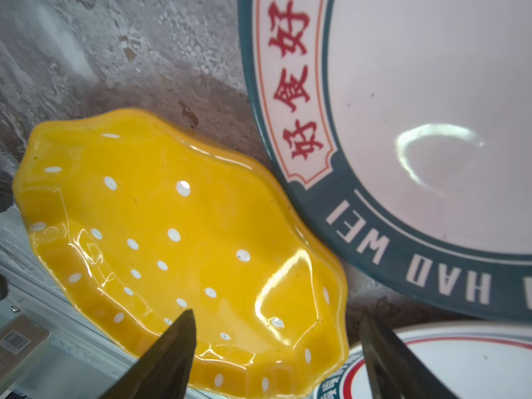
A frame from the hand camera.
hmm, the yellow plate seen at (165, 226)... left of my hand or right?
left

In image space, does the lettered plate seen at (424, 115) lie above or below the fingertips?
The lettered plate seen at (424, 115) appears above the fingertips in the picture.

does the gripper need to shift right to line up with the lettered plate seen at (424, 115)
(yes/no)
yes

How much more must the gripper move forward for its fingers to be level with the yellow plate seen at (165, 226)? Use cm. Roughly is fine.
The yellow plate seen at (165, 226) is 4 cm ahead.

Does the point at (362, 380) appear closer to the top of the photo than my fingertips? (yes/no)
No.

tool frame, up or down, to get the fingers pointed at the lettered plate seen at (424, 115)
To aim directly at the lettered plate seen at (424, 115), the end effector must shift, in its own frame, up.

